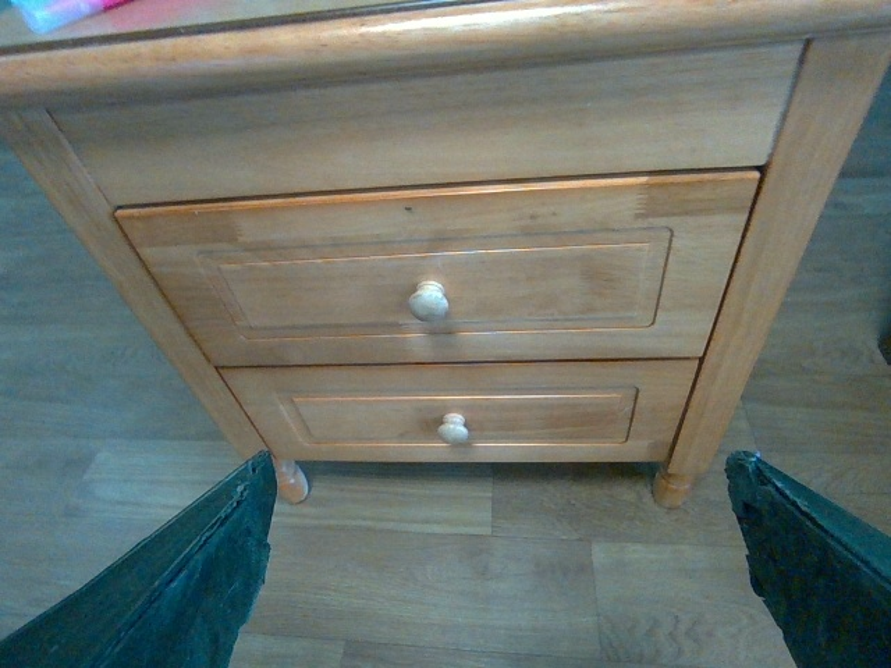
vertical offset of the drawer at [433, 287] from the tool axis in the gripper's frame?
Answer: 3.0 inches down
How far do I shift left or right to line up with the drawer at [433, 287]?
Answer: 0.7 inches to the left
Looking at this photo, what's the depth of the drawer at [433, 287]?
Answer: 13.9 inches
